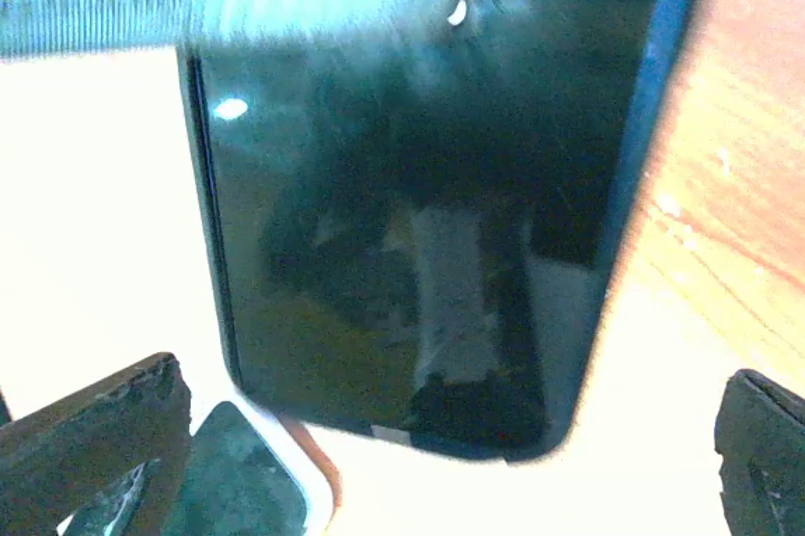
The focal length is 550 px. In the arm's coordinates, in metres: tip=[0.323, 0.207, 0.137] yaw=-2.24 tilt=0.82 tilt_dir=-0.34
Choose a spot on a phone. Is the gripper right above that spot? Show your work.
Phone: at (415, 205)
Where the gripper would land: (471, 381)
Error right in the picture ≈ -0.002 m
Error up in the picture ≈ 0.029 m
Picture right, in the arm's axes = (cos(yaw), sin(yaw)) = (cos(-2.24), sin(-2.24)) = (-0.620, -0.784)
Picture up, in the arm's axes = (-sin(yaw), cos(yaw)) = (0.784, -0.620)
Move = error right · picture right + error up · picture up = -0.002 · (-0.620, -0.784) + 0.029 · (0.784, -0.620) = (0.024, -0.016) m
New position = tip + move = (0.323, 0.207) + (0.024, -0.016) = (0.347, 0.191) m
Length of the move = √(0.024² + (-0.016)²) = 0.029 m
Lined up (within 0.02 m)? 0.029 ≥ 0.02, so no
